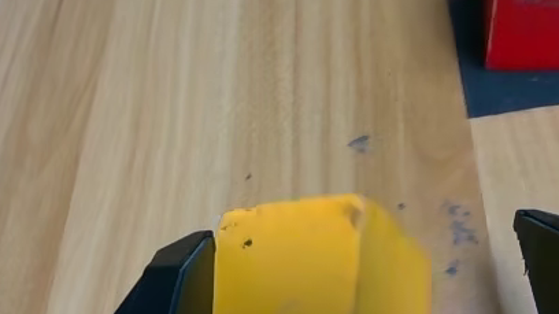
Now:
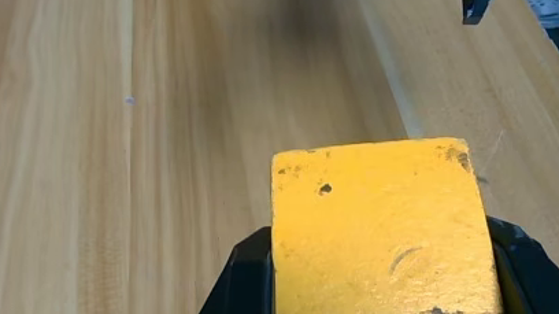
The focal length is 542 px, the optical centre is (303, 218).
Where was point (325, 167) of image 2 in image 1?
moved
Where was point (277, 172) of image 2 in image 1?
moved
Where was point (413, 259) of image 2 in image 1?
moved
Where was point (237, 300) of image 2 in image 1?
on the gripper
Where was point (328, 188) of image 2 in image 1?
moved
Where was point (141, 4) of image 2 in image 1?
out of view
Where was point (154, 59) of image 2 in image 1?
out of view
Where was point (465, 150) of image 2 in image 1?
moved
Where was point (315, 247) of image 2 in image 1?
moved
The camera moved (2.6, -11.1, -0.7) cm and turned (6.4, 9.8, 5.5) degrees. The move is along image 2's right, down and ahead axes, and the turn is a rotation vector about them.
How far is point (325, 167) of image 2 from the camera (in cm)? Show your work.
In image 1: it moved, so can't triangulate
Depth by eye ≈ 10.7 cm
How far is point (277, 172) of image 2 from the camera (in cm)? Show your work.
In image 1: it moved, so can't triangulate
Depth by eye ≈ 10.9 cm
